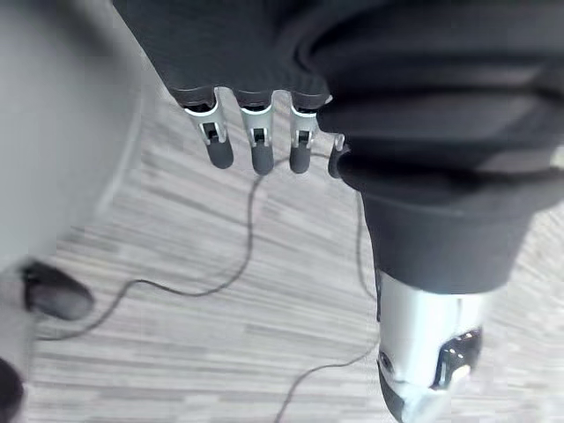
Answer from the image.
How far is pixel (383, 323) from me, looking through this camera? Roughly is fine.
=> 8 cm.
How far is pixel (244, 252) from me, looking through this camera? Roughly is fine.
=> 63 cm.
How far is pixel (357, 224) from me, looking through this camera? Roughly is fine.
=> 78 cm.
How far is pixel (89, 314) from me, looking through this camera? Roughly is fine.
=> 50 cm.
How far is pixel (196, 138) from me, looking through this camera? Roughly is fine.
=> 54 cm.
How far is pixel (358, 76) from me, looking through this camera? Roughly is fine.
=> 6 cm.
